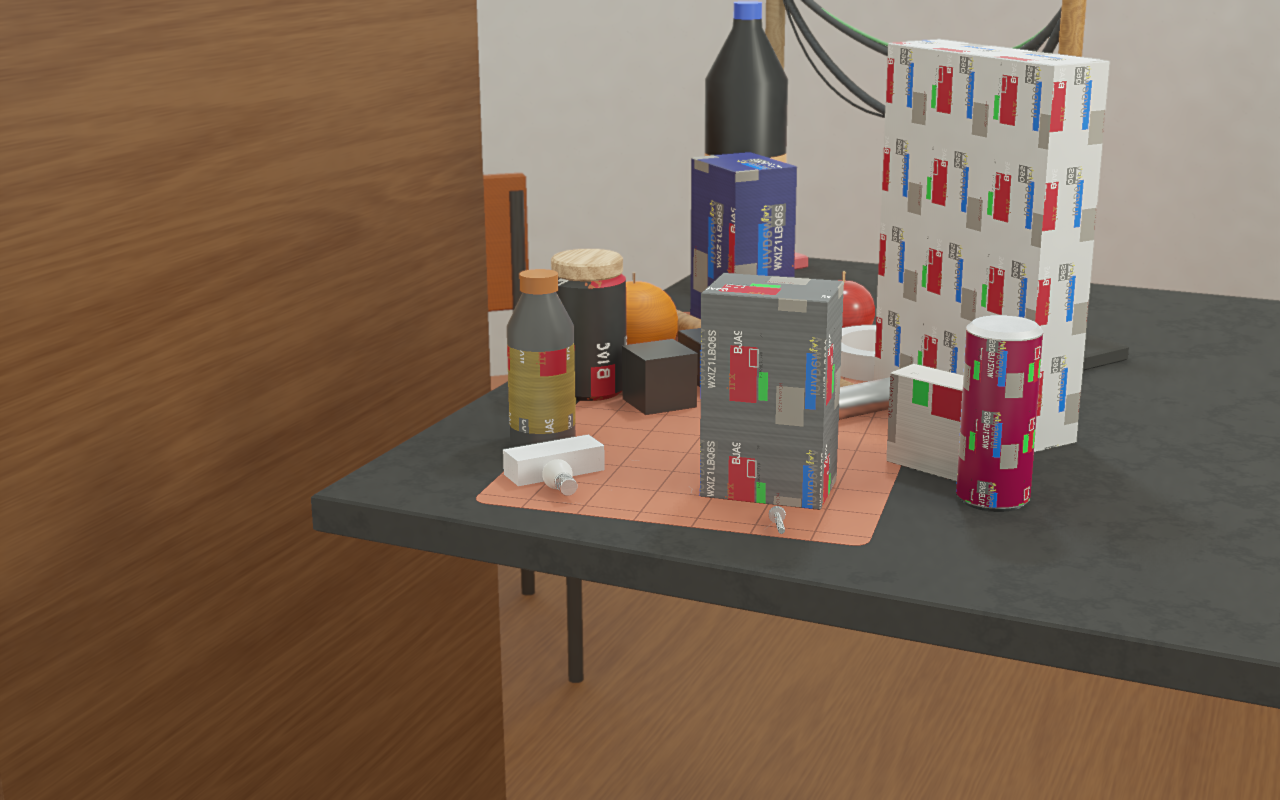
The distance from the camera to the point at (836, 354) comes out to 1.14 metres.
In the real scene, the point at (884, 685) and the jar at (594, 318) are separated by 1.64 metres, point to point.
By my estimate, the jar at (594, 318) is 1.34 metres from the camera.
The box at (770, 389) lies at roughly 1.12 metres from the camera.
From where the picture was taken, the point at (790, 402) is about 1.11 metres away.
